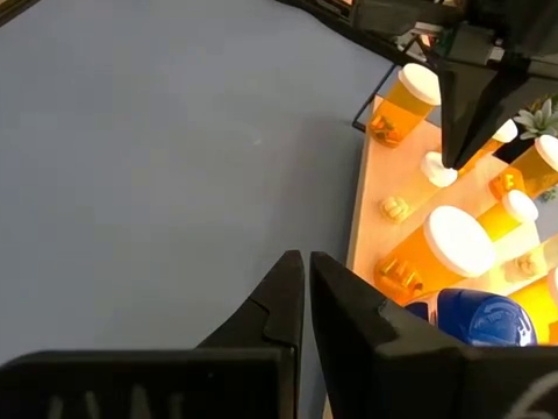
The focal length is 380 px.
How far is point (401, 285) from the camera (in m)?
0.243
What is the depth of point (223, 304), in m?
0.257
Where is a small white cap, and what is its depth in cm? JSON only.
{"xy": [457, 238], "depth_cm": 21.8}
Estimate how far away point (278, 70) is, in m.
0.447
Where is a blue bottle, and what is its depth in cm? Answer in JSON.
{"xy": [478, 315], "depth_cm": 16.1}
